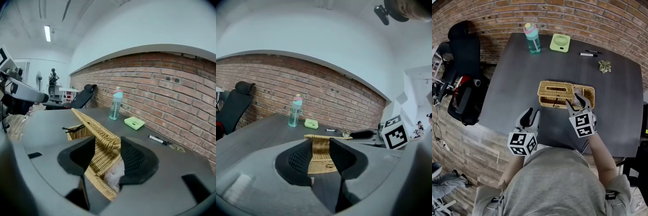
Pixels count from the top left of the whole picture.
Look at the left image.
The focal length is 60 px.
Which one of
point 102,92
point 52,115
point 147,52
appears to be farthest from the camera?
point 102,92

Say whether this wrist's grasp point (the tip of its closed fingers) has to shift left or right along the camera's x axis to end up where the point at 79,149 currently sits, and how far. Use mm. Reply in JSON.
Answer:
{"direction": "left", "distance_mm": 29}

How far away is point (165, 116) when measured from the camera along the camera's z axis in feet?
1.338

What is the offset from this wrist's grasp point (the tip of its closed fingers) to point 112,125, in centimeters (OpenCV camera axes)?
(3.3, 8.0, 34.6)

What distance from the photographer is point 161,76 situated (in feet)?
1.323

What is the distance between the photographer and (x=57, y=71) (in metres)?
2.951

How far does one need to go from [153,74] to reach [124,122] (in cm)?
50.8

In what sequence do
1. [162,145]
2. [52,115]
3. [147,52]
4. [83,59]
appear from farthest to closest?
[83,59], [147,52], [52,115], [162,145]

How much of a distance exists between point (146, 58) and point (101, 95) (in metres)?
0.793

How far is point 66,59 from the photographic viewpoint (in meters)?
2.953

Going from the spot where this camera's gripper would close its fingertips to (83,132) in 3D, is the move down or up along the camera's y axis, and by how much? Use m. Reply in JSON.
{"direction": "down", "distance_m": 0.034}

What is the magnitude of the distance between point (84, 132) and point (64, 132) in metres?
0.181

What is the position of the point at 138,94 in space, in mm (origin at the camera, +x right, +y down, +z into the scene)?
(295, -130, 581)

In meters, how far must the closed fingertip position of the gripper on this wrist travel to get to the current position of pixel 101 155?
0.174

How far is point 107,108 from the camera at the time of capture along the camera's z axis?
0.836m

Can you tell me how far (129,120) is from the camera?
52.5cm

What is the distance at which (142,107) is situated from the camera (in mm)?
556

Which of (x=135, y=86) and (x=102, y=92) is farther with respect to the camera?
(x=102, y=92)

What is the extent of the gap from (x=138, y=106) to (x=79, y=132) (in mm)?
556

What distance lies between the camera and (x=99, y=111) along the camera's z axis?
26.32 inches

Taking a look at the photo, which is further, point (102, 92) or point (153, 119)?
point (102, 92)

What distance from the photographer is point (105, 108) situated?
0.798 m

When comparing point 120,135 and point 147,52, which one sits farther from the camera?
point 147,52

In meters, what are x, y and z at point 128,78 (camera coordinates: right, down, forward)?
(0.225, -0.324, 0.647)

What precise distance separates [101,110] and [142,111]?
0.423 meters

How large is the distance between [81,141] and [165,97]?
0.604m

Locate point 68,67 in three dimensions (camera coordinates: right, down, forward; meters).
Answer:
(-2.453, -2.526, 3.225)
